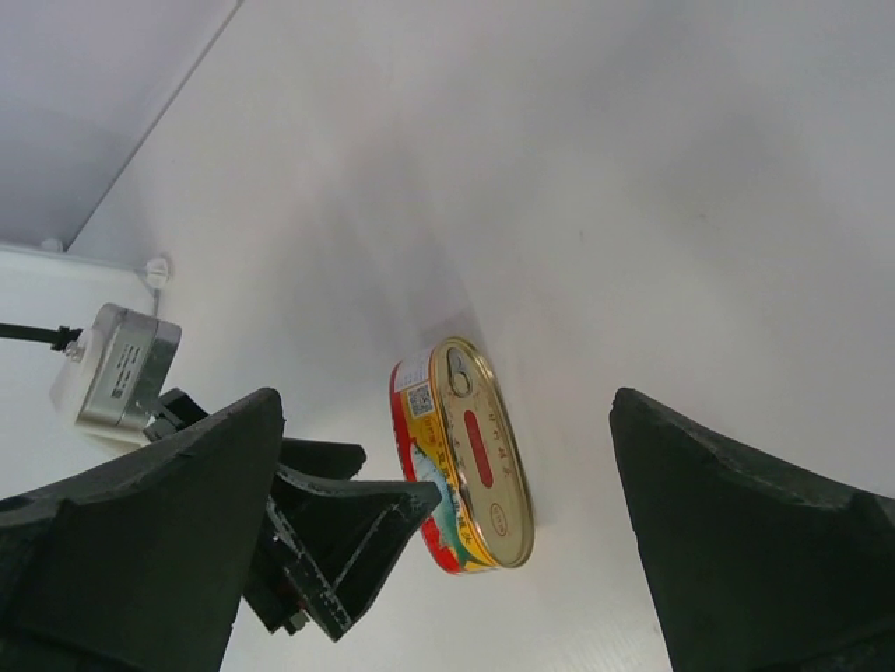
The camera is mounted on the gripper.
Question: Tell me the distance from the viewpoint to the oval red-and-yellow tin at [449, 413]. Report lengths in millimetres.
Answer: It's roughly 323 millimetres from the lens.

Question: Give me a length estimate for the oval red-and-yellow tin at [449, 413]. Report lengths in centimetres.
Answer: That's around 13.3 centimetres.

